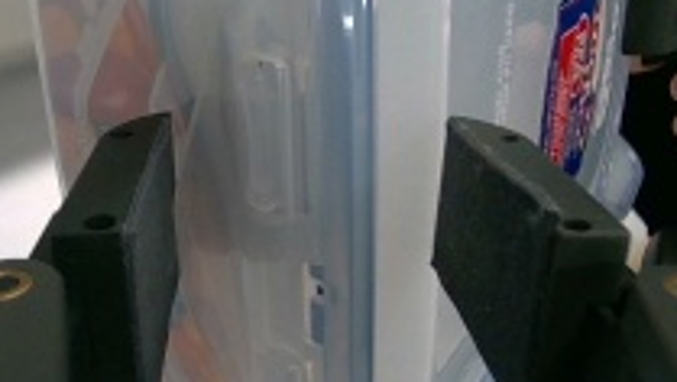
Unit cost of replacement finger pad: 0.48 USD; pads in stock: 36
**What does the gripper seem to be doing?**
Reaching for a plastic container

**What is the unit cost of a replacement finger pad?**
0.48 USD

**what depth is pixel 21,153 at
[centimetres]**
About 25.1 cm.

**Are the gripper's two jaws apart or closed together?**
The two jaws are apart, with a wide gap between them.

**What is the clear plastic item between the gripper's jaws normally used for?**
Storing things

